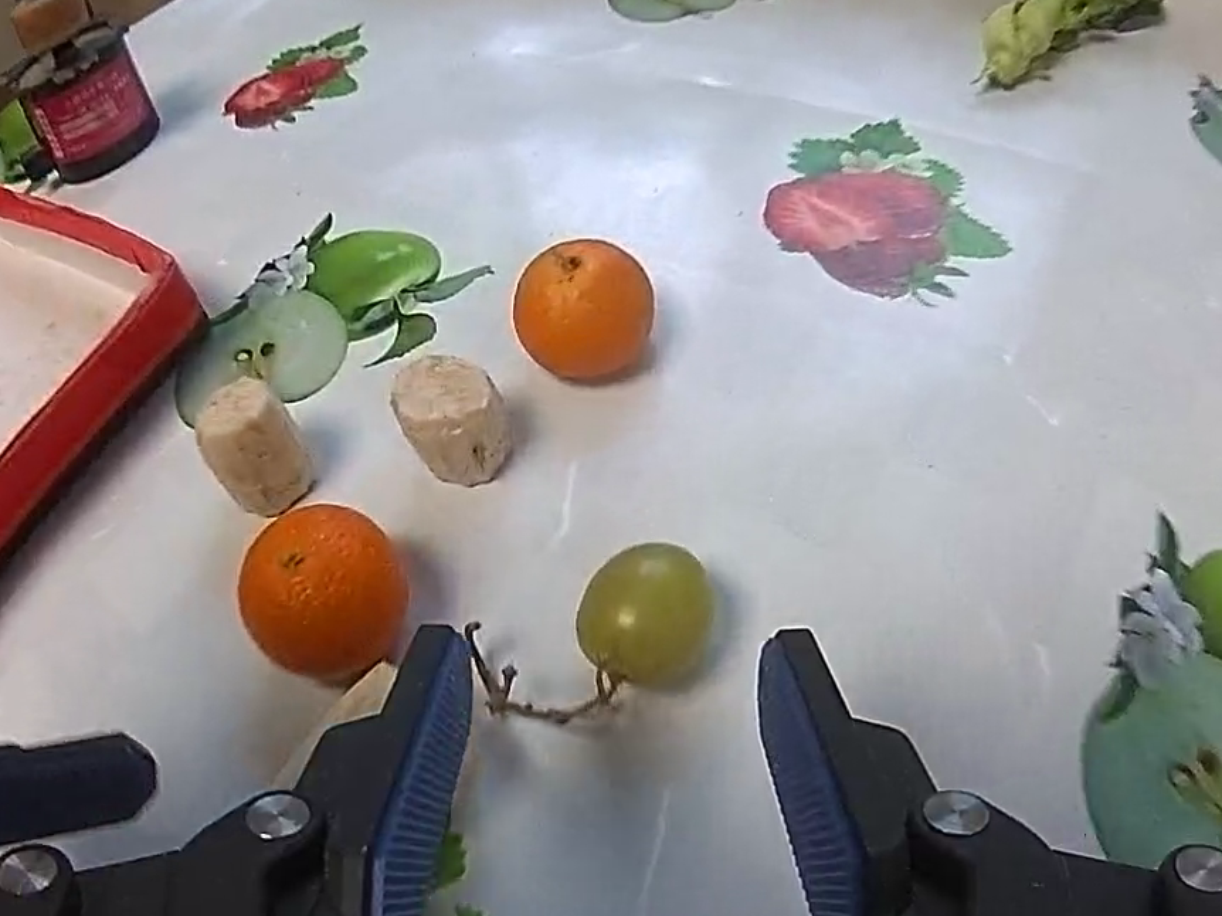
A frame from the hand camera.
Determine the physical width of the green grape @ 645,611.
=> around 2.5 cm
Tell me which of the beige ridged chunk @ 244,431 and the green grape @ 645,611 sits nearer to the lens.
=> the green grape
distance the beige ridged chunk @ 244,431 and the green grape @ 645,611
=> around 10.3 cm
